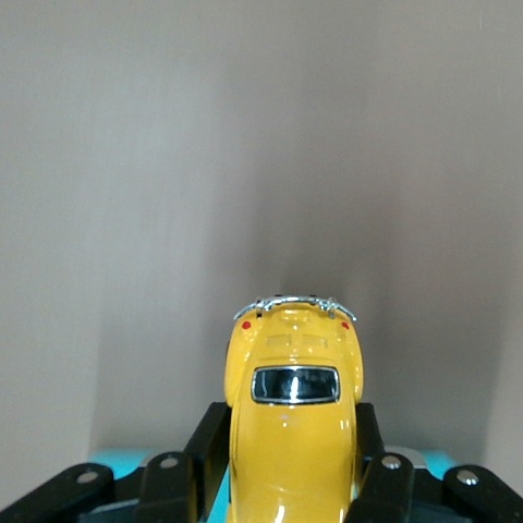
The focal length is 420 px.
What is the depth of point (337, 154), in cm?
32.2
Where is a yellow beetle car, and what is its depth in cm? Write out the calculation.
Position in the image: (293, 375)
Endpoints: (232, 409), (354, 409)
Span in the image = 354 - 232 = 122 px
Real span: about 3.9 cm
Depth = focal length * real span / span in the image = 420 * 3.9 / 122 = 13.4 cm
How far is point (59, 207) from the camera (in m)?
0.285
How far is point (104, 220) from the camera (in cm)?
29.2
